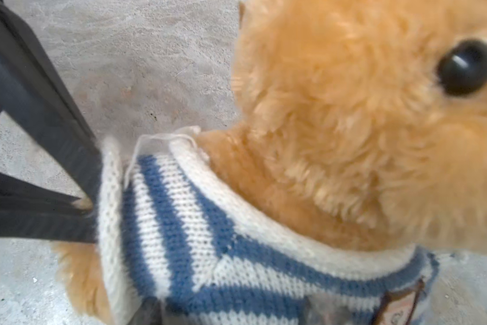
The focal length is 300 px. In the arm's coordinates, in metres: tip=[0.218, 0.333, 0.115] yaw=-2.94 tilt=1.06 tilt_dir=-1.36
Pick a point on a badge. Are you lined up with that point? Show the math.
Badge: pixel (392, 320)
Going straight down, the gripper lands at: (222, 313)
Gap right in the picture ~ 0.055 m
Gap up in the picture ~ -0.002 m
Picture right, in the arm's axes = (cos(yaw), sin(yaw)) = (cos(-2.94), sin(-2.94)) = (-0.980, -0.200)
Picture up, in the arm's axes = (-sin(yaw), cos(yaw)) = (0.200, -0.980)
Move = gap right * picture right + gap up * picture up = 0.055 * (-0.980, -0.200) + (-0.002) * (0.200, -0.980) = (-0.054, -0.009) m
New position = tip + move = (0.218, 0.333) + (-0.054, -0.009) = (0.164, 0.324) m
Distance to move = sqrt((-0.054)**2 + (-0.009)**2) = 0.055 m
Lined up (within 0.02 m)? 0.055 >= 0.02, so no
